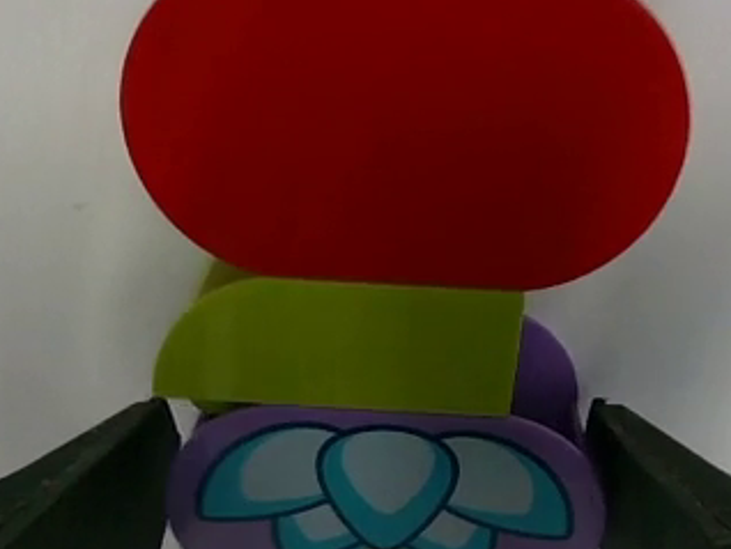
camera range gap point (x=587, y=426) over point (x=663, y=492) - 45mm
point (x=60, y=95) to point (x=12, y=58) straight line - 8mm
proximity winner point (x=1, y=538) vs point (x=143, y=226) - point (x=1, y=538)
